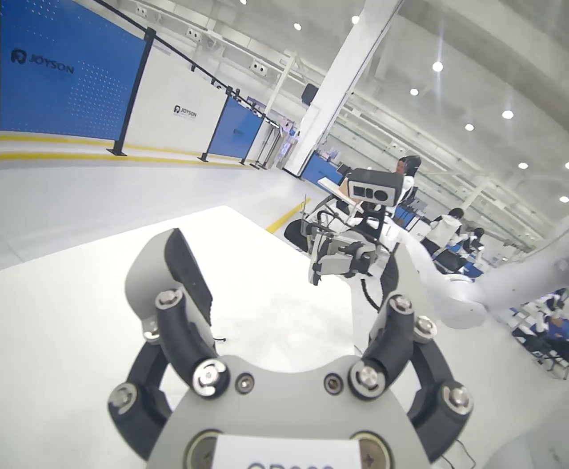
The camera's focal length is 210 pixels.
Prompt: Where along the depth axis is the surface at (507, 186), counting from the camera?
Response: It's about 185.9 in away.

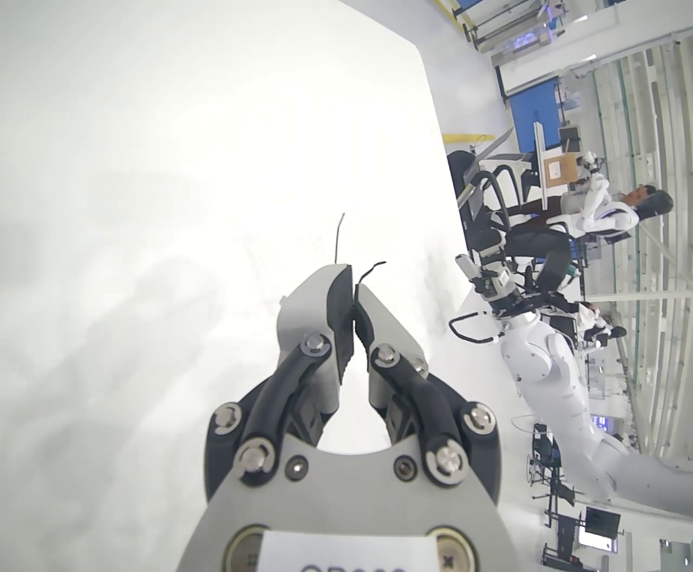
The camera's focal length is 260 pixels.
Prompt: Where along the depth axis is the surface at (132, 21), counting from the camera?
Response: It's about 6.3 in away.

